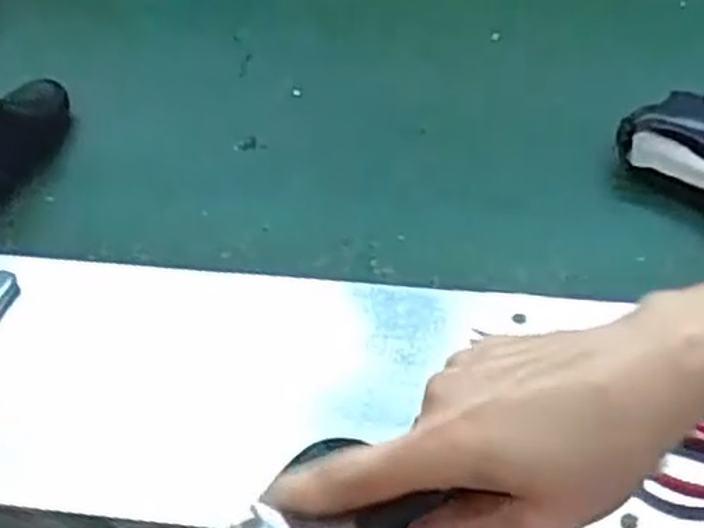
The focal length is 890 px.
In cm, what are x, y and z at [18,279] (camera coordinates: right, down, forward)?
(-27.2, 1.3, 72.9)

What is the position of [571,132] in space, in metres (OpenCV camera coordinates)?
(0.280, -0.168, 1.119)

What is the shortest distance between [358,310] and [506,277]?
0.150m

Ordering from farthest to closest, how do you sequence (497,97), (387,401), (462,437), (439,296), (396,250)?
(497,97), (396,250), (439,296), (387,401), (462,437)

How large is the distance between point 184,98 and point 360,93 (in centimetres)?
20.7

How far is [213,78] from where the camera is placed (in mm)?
1039

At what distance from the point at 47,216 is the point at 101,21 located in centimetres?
45.7

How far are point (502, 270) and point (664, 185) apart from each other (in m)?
0.183

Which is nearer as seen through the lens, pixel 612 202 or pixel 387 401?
pixel 387 401

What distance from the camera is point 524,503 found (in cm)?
29.5

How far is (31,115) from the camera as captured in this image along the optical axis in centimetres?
90.5

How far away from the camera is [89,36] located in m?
1.149

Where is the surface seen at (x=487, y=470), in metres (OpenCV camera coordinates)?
(0.045, 0.069, 0.296)

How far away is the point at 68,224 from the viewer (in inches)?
32.66

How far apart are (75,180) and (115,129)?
4.24 inches

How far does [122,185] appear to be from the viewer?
34.67 inches

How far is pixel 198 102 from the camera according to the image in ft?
3.266

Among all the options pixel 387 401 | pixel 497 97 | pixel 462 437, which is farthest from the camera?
pixel 497 97

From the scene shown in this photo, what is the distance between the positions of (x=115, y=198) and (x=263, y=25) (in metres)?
0.395

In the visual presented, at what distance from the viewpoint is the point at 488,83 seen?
112.3cm

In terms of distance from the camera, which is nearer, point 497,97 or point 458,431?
point 458,431

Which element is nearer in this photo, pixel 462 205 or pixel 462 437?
pixel 462 437

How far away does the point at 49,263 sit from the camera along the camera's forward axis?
2.425 feet
